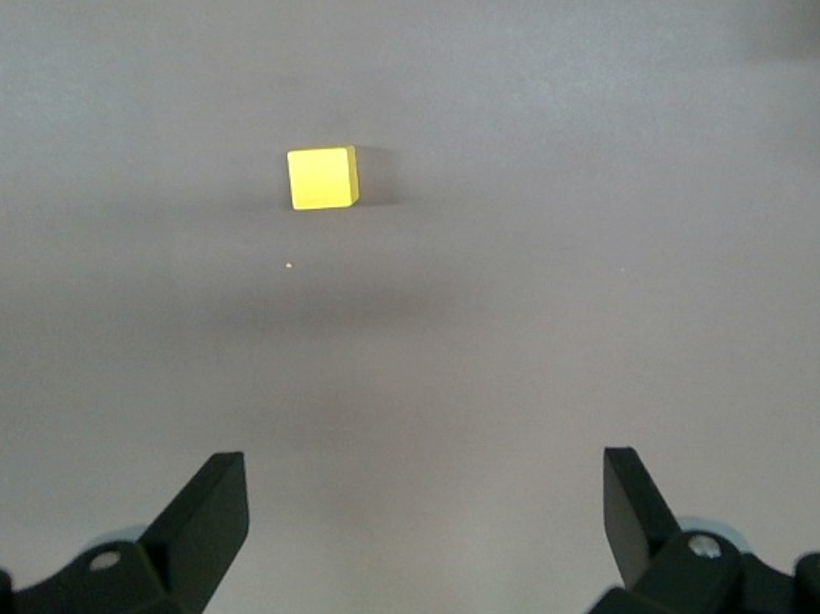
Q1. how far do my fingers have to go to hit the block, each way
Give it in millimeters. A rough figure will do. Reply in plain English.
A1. Estimate: 101 millimetres left, 74 millimetres up and 342 millimetres forward.

